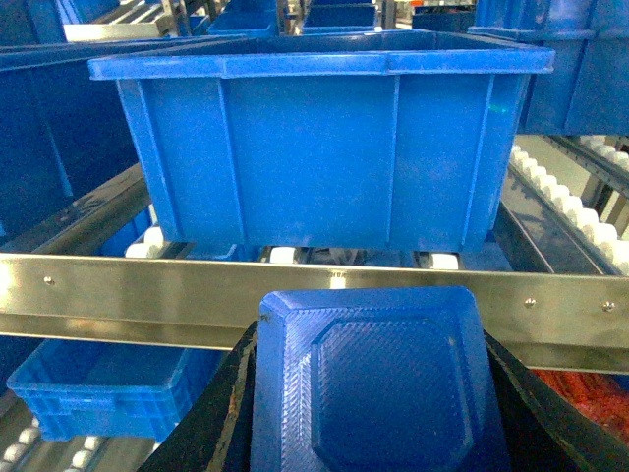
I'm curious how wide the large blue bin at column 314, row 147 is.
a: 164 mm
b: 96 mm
a
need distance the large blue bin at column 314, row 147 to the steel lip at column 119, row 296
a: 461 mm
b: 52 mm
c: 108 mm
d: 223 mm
d
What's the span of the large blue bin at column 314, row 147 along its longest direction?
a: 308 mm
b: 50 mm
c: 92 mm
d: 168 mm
a
